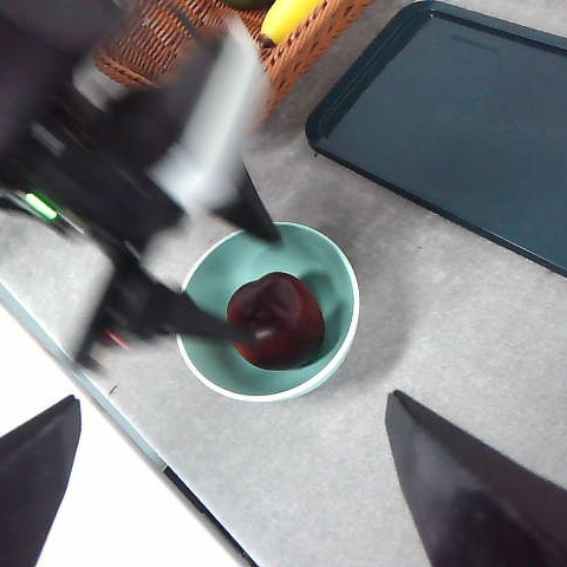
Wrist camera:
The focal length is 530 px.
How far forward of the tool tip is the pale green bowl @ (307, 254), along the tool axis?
23.1 cm along the approach axis.
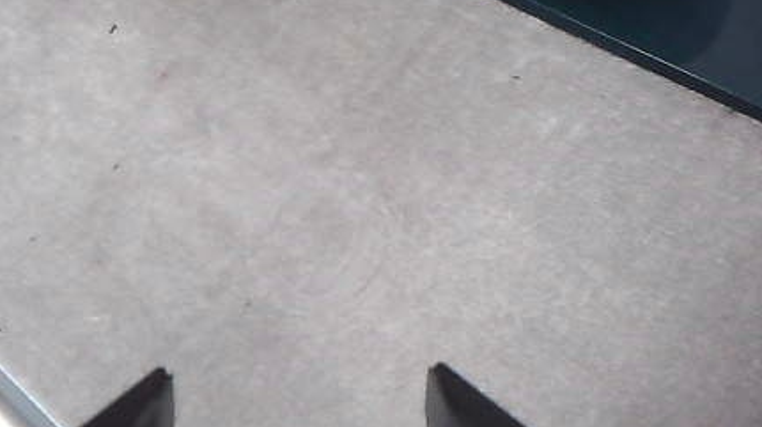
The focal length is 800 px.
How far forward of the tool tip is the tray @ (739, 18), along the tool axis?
20.8 cm along the approach axis.
